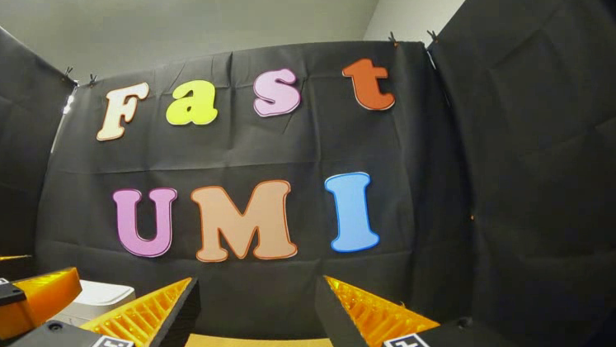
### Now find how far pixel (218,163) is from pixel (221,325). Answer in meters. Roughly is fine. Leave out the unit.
0.67

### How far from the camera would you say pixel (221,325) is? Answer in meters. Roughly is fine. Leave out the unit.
0.77

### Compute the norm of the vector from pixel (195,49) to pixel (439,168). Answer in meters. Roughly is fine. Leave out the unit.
2.86

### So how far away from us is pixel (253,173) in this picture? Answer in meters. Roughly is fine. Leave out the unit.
0.93

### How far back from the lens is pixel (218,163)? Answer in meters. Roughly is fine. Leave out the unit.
0.95

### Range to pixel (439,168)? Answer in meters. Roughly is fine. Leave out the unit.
0.94

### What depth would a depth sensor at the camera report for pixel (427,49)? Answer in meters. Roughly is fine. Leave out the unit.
1.17

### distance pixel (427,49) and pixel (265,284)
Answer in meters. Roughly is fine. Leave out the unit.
1.41

